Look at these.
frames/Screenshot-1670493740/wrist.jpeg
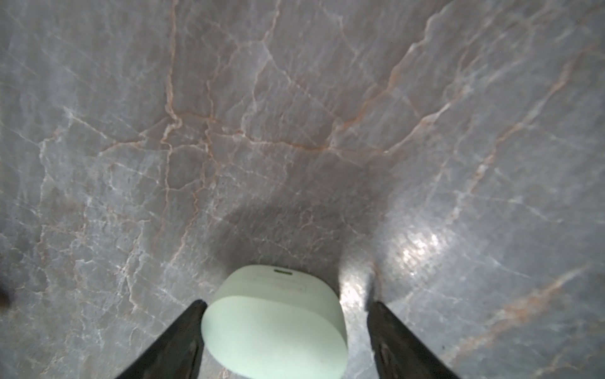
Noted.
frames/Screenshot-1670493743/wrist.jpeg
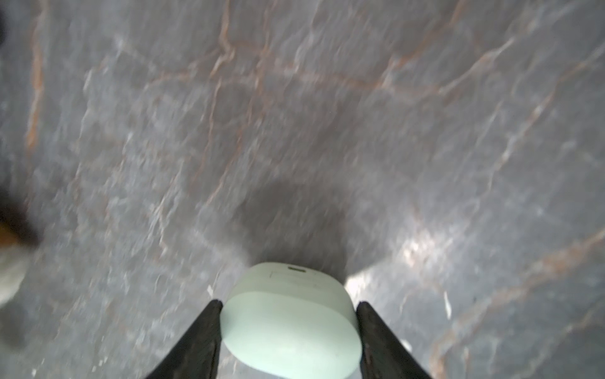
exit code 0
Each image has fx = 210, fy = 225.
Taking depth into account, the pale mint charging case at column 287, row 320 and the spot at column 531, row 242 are 0.106 m apart.
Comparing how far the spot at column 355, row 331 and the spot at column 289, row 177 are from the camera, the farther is the spot at column 289, row 177.
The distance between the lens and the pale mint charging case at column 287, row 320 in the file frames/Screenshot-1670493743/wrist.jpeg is 0.079 m.
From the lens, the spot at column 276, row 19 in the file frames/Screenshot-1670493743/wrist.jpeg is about 0.084 m away.
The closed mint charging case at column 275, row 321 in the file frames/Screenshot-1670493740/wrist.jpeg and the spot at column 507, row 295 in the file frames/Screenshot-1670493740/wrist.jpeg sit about 0.096 m from each other.
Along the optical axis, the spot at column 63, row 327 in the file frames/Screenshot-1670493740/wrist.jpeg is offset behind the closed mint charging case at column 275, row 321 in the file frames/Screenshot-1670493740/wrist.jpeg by 0.065 m.
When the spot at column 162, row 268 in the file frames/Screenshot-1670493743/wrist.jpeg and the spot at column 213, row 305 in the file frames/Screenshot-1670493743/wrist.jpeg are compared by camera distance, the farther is the spot at column 162, row 268 in the file frames/Screenshot-1670493743/wrist.jpeg.
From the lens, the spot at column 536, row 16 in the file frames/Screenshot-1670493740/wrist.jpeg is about 0.063 m away.
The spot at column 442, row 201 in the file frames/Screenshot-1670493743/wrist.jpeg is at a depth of 0.091 m.
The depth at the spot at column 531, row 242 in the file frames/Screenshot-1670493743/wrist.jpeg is 0.089 m.
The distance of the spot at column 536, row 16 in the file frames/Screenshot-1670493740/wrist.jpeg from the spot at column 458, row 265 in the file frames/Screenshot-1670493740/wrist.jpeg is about 0.081 m.
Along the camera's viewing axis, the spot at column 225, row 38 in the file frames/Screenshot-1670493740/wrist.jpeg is 0.079 m out.
